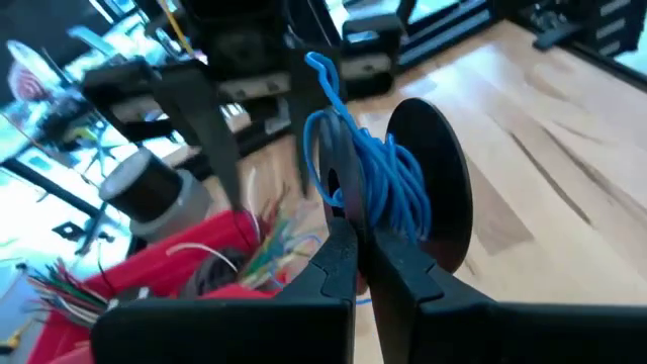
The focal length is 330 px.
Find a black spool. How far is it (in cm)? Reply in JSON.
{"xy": [140, 190], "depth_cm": 49.8}
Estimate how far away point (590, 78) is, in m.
0.387
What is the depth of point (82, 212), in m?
2.702
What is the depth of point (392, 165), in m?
0.110
